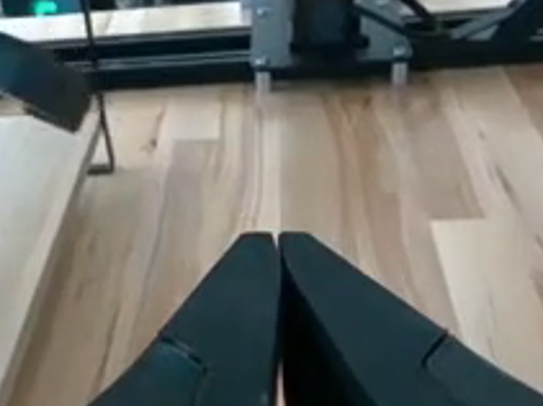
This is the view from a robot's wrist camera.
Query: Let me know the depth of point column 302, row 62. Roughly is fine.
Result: It's about 66 centimeters away.
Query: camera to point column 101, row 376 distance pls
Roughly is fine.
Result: 41 centimeters or so.
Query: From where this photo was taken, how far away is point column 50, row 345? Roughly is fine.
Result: 44 centimeters from the camera.
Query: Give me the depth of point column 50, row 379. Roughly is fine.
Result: It's roughly 41 centimeters from the lens.
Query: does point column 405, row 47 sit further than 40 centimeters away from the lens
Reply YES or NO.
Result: YES
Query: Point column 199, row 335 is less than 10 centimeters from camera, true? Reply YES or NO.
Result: YES
